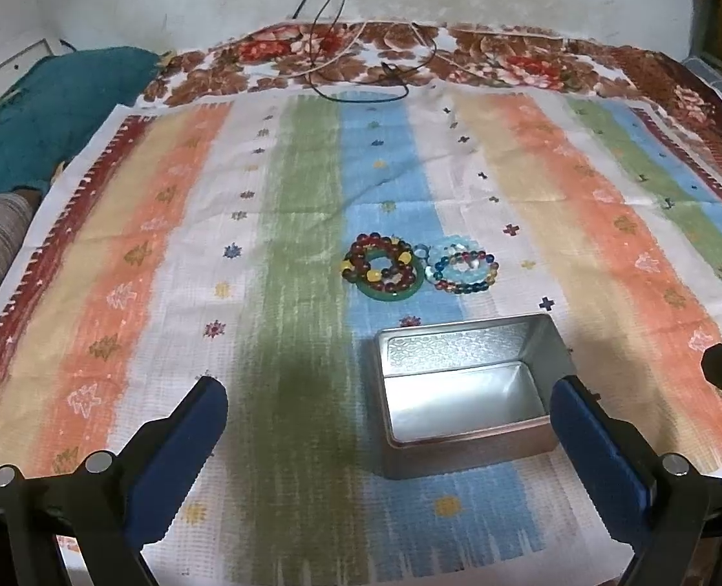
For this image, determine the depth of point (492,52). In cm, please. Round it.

83cm.

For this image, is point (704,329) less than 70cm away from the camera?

Yes.

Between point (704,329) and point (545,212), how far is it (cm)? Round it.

26cm.

